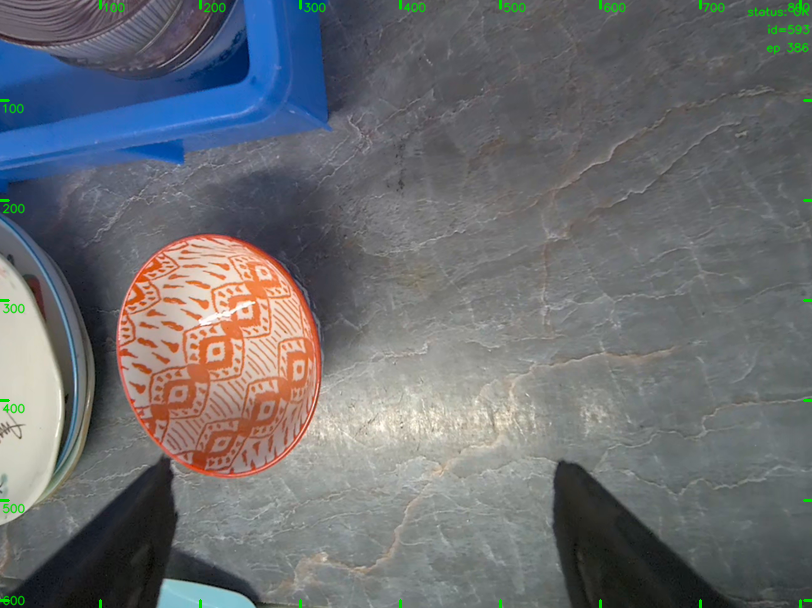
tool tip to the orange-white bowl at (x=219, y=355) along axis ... 0.145 meters.
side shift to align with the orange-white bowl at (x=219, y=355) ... Left 0.087 meters.
